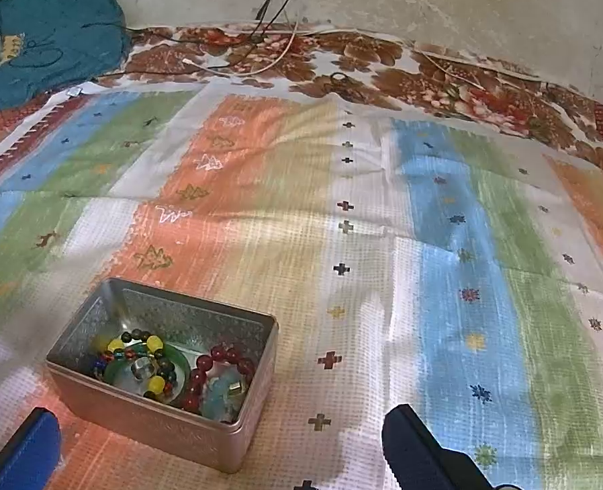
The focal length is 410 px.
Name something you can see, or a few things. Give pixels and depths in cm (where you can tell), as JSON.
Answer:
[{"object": "open metal tin", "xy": [260, 374], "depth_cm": 24.6}, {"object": "red bead bracelet", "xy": [224, 355]}]

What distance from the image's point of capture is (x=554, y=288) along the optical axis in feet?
1.412

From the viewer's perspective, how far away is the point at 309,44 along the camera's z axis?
97.0 centimetres

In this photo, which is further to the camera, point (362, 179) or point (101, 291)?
point (362, 179)

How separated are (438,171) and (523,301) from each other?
25.2cm

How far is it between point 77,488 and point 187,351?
0.141 meters

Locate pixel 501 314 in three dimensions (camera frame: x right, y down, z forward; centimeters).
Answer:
(20.9, 6.4, 38.6)

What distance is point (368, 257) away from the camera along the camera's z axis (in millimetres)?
421

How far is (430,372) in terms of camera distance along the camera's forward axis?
12.96 inches

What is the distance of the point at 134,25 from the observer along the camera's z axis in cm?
106.1

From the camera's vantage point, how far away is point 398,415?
0.104 metres

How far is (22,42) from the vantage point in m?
0.823

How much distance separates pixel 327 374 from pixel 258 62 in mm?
784

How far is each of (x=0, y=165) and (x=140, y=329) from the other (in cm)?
47.4

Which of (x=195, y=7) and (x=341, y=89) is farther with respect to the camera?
(x=195, y=7)

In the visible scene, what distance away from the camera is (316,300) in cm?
37.9

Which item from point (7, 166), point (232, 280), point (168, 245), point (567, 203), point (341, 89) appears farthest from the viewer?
point (341, 89)

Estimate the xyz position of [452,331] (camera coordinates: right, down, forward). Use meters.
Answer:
(0.145, 0.076, 0.367)
